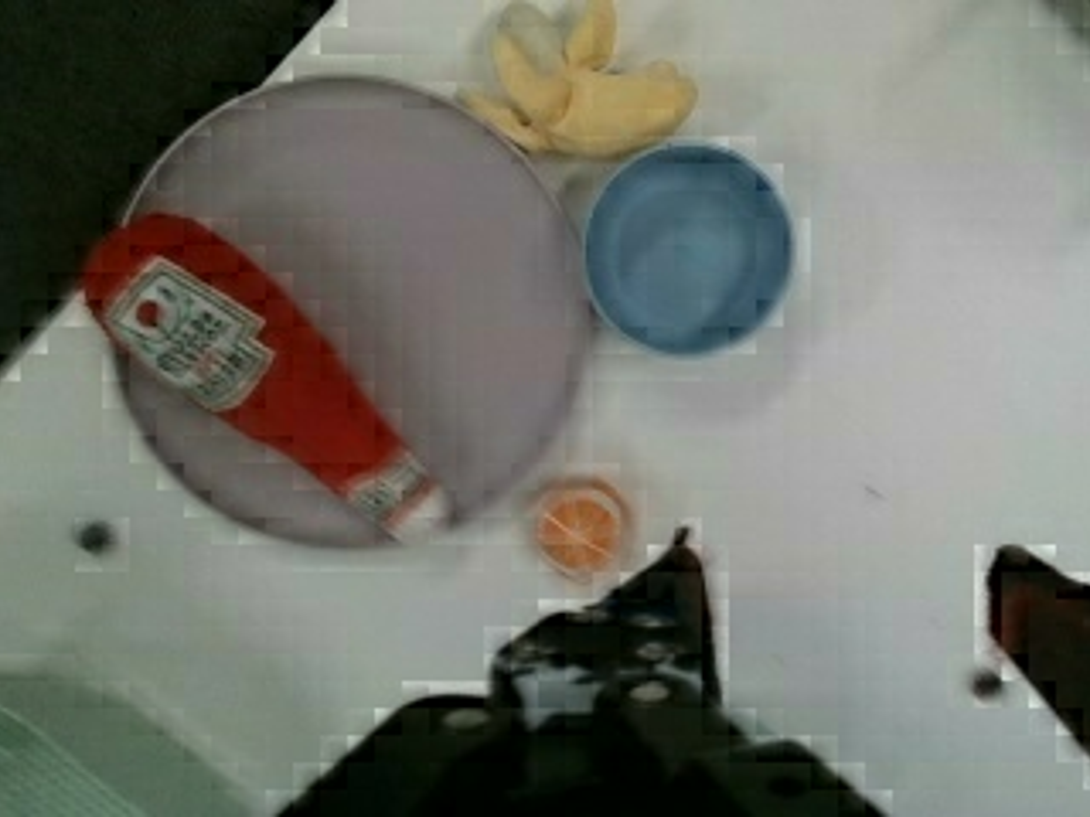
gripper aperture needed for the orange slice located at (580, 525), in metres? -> 0.056 m
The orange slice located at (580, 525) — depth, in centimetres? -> 59.0 cm
